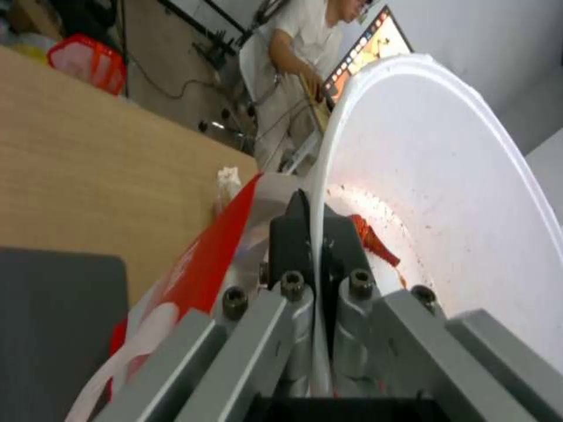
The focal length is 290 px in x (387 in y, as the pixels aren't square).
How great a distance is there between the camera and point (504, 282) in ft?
0.649

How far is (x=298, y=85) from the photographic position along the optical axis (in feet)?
5.524

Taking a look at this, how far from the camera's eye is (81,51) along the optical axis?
1.229 metres

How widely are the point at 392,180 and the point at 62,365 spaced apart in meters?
0.385

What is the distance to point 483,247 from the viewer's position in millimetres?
205

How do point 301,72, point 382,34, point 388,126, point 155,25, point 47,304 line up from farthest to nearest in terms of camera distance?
point 155,25
point 301,72
point 382,34
point 47,304
point 388,126

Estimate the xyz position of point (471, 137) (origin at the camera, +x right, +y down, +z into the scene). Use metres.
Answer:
(0.130, -0.038, 0.189)

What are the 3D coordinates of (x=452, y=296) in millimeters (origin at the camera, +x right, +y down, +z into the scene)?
(134, 48, 217)

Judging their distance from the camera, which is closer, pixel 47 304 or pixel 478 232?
pixel 478 232

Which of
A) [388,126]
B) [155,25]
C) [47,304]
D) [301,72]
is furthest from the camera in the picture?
[155,25]

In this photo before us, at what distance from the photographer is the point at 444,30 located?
3.013 meters

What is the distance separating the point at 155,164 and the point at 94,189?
5.04 inches

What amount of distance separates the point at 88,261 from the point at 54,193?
0.092 metres

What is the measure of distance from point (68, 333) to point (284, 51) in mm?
1585

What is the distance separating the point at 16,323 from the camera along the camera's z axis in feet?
1.053

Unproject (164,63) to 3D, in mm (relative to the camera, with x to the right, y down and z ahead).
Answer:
(-876, -874, 2201)

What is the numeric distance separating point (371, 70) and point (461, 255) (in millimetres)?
134

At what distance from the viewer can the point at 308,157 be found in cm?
157.5

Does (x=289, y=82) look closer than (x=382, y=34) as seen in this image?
No

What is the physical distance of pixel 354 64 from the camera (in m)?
1.237

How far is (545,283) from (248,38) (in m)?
2.020

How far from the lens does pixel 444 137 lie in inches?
7.55

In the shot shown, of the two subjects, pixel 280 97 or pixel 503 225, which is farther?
pixel 280 97
